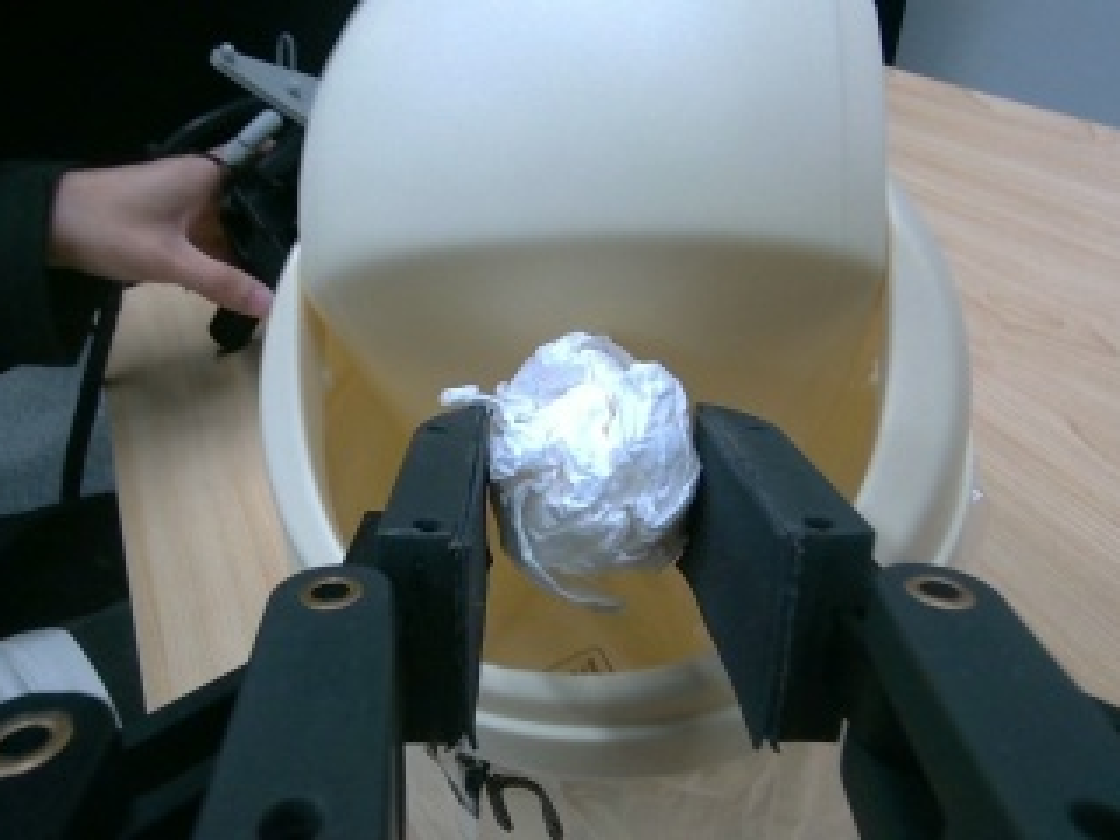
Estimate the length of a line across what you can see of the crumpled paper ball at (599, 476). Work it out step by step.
Actual size ≈ 3.1 cm
Edge pixels: (542, 349), (640, 566)
Apparent size = √((640 - 542)² + (566 - 349)²) = 238 px
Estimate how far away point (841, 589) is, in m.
0.071
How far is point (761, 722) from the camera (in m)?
0.077
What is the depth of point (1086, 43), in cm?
126.1
